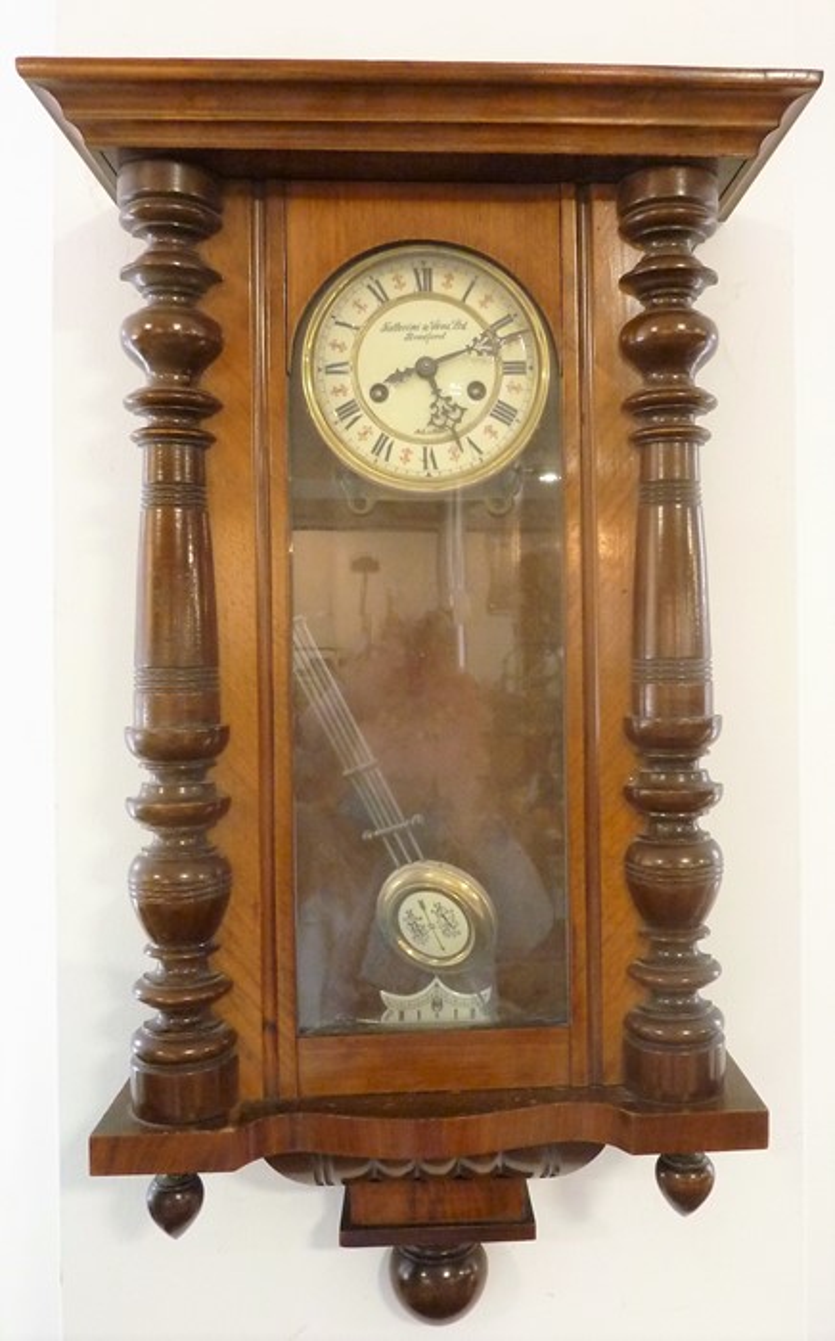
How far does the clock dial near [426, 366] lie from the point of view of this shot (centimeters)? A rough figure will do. 85 centimetres
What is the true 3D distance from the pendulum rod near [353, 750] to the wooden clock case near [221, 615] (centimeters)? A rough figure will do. 12 centimetres
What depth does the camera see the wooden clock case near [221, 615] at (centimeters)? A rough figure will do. 84 centimetres
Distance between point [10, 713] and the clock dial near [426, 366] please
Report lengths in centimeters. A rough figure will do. 38 centimetres
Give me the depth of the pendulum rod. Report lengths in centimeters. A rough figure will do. 86 centimetres
